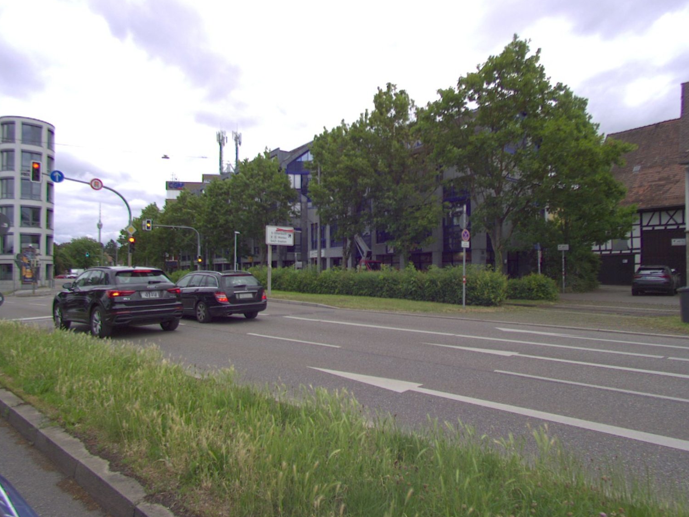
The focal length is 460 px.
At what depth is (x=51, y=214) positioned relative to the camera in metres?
62.7

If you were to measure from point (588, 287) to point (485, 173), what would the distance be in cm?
924

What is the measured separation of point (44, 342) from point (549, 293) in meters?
20.4

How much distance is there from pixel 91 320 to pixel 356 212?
27918mm

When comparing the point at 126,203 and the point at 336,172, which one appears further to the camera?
the point at 336,172

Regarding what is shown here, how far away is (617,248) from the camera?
122 ft

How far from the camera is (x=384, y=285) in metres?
23.1

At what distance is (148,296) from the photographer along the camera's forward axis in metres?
10.5

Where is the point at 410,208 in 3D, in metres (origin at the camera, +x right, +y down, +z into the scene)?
(4.53, -3.31, 30.91)

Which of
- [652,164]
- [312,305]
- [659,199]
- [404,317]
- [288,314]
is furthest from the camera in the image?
[652,164]

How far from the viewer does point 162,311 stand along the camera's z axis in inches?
409

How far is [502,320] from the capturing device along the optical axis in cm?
1311

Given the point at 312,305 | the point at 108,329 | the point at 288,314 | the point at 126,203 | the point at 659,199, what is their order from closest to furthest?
the point at 108,329, the point at 288,314, the point at 312,305, the point at 126,203, the point at 659,199

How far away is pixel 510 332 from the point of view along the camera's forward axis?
10.8 m

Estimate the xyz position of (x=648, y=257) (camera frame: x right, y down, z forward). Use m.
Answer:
(24.06, -0.05, 35.22)

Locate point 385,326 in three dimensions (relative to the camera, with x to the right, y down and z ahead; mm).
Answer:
(1078, 1755, 12003)

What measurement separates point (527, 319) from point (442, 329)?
3.88 metres

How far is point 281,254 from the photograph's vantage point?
5597 centimetres

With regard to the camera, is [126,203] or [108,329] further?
[126,203]

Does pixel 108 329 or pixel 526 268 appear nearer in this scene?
pixel 108 329

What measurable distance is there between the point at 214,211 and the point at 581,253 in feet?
137

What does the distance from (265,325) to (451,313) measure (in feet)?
22.3

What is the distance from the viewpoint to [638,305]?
19436 millimetres
